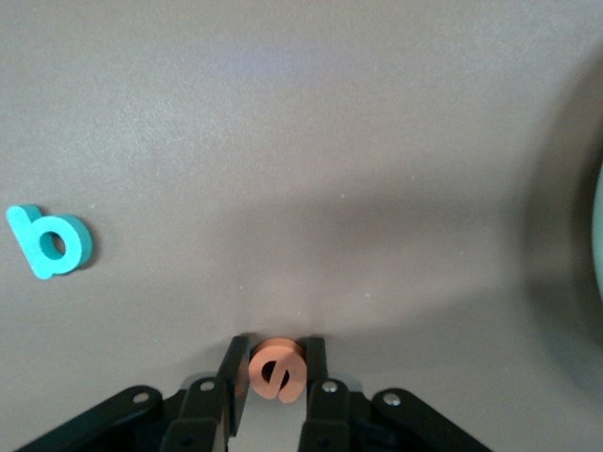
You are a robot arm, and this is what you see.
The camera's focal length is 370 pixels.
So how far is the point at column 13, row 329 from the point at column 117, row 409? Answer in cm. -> Around 9.4 cm.
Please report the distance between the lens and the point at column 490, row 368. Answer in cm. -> Around 15.8 cm.
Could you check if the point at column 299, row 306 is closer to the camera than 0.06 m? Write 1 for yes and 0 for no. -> 0
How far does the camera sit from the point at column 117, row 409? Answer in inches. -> Around 4.1 in.
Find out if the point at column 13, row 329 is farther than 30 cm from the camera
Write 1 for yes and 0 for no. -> 0
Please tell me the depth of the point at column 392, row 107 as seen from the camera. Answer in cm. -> Around 14.4 cm.
